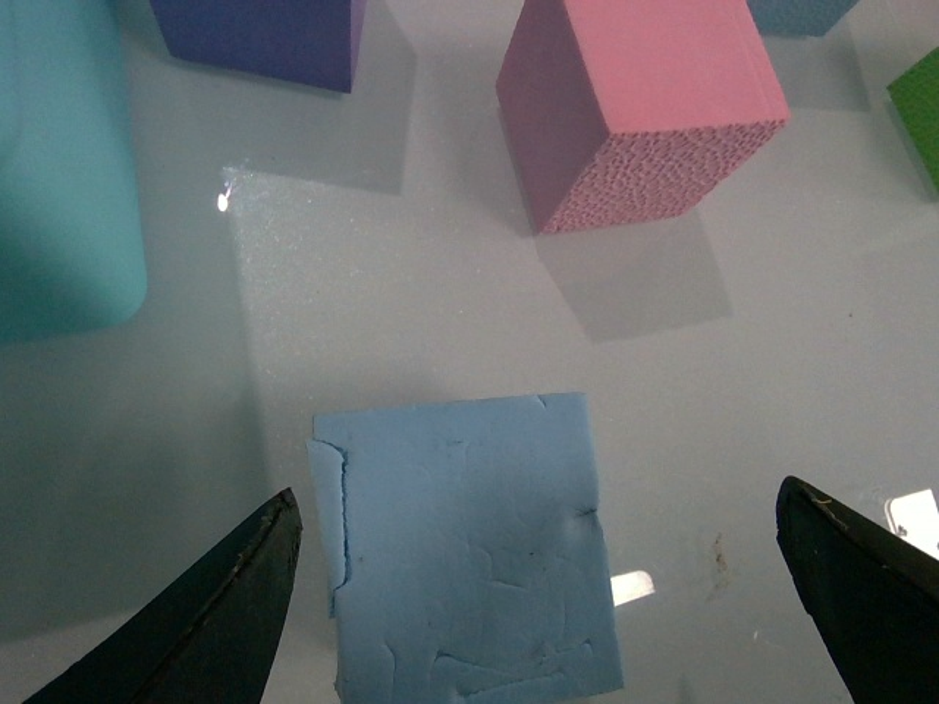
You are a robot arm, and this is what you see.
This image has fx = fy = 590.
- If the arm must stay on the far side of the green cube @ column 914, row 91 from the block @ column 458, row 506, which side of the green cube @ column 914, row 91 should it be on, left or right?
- Right.
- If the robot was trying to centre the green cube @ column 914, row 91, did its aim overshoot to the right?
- No.
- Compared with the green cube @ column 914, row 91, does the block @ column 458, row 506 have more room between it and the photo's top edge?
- Yes.
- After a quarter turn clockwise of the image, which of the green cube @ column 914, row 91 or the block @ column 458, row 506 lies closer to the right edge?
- The green cube.
